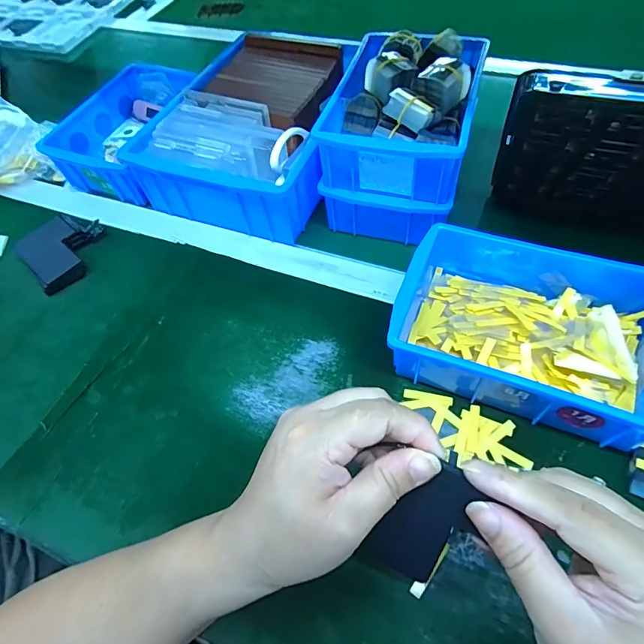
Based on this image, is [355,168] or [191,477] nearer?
[191,477]

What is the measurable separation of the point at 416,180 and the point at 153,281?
0.942ft

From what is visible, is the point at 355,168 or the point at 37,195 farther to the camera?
the point at 37,195

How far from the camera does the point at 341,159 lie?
381 mm

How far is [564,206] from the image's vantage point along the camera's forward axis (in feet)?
1.481

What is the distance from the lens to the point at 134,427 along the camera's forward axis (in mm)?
357

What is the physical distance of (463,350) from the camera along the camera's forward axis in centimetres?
34.3

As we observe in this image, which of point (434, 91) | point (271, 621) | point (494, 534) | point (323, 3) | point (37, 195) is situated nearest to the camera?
point (494, 534)

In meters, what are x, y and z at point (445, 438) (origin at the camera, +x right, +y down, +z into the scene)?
(0.097, 0.092, 0.330)

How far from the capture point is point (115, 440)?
0.351 meters

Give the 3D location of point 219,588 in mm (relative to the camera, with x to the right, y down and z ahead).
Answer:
(-48, 125, 196)

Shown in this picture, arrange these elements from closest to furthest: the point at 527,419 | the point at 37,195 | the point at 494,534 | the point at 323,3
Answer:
the point at 494,534
the point at 527,419
the point at 37,195
the point at 323,3

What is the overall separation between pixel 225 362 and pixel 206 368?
19 millimetres

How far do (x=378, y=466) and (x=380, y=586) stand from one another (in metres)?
0.138

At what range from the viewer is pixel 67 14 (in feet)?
2.922

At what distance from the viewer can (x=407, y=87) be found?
1.274 ft

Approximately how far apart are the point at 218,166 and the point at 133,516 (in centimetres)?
32.8

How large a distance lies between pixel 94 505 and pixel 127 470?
0.107ft

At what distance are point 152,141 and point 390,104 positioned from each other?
0.265 meters

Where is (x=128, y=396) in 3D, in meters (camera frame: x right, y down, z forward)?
(-0.172, 0.067, 0.372)

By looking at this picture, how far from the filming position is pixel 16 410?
368 mm

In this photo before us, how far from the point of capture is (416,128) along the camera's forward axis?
37.1cm

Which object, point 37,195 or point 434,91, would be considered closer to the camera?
point 434,91
